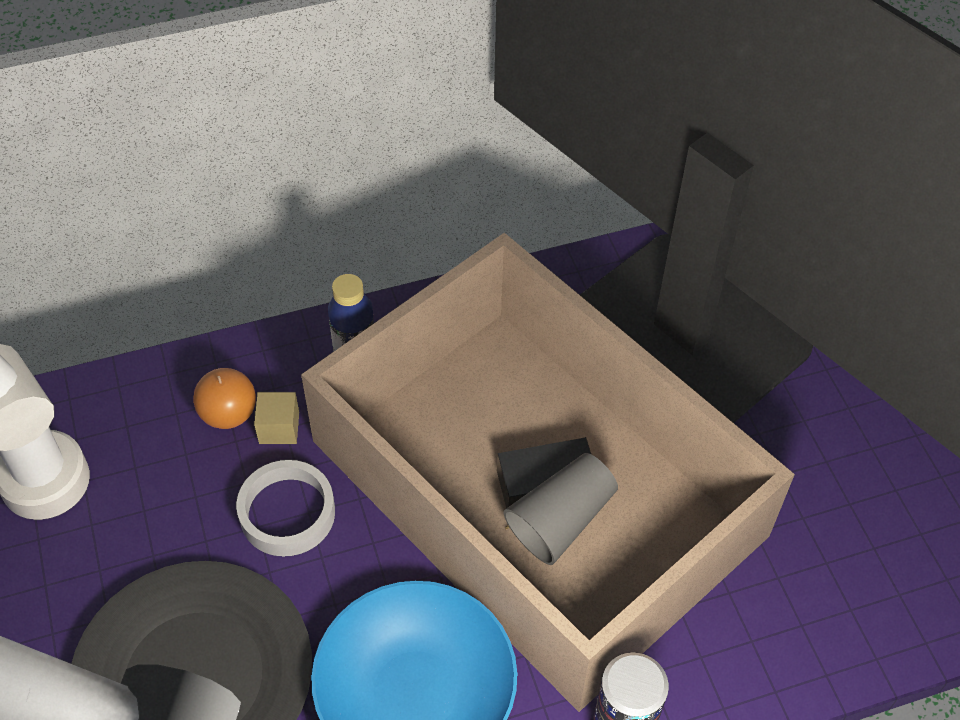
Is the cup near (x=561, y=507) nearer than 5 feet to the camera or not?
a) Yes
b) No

a

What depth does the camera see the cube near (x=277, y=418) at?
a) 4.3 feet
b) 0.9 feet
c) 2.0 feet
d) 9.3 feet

a

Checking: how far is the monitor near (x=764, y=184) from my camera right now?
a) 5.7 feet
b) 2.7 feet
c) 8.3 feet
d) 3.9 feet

d

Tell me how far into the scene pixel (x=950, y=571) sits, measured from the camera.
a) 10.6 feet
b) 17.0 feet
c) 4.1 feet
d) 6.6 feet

c

